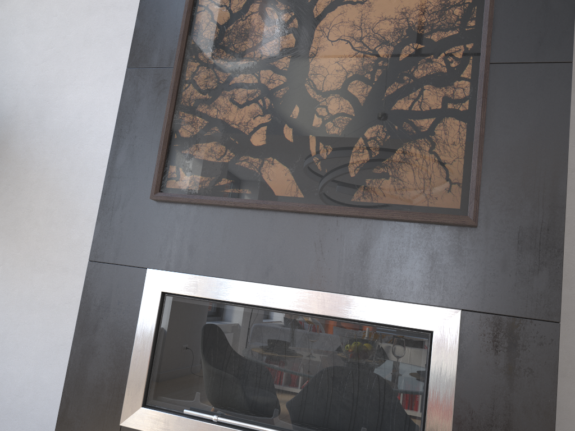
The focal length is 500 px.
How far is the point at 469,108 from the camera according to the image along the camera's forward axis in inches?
57.6

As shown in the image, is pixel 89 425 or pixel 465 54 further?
pixel 89 425

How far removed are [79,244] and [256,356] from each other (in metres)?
1.08

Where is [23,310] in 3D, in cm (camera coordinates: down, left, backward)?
(42, 116, -220)

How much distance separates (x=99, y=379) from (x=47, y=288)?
0.70 meters

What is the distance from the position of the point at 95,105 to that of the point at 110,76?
152 mm

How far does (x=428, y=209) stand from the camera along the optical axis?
1.44 m

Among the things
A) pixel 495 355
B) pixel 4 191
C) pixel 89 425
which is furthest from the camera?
pixel 4 191

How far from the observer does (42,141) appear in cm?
235

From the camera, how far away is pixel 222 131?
1691mm

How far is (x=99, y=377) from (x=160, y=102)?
0.98 m

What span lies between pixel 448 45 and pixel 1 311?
2131mm

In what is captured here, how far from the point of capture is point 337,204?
1.52 metres

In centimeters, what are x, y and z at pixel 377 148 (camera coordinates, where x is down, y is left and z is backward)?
(-20, -27, -152)

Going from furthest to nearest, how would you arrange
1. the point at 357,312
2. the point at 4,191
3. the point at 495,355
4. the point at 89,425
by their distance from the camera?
the point at 4,191 > the point at 89,425 > the point at 357,312 > the point at 495,355

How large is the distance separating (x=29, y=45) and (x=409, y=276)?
2203 millimetres

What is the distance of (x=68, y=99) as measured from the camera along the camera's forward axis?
7.71ft

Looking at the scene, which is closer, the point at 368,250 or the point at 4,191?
the point at 368,250

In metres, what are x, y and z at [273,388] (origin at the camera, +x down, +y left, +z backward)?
(0.52, 0.04, -1.50)

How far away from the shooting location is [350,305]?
1.47 meters

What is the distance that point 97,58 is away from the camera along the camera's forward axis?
2347 mm

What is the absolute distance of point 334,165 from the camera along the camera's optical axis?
155 cm

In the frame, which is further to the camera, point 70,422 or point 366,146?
point 70,422
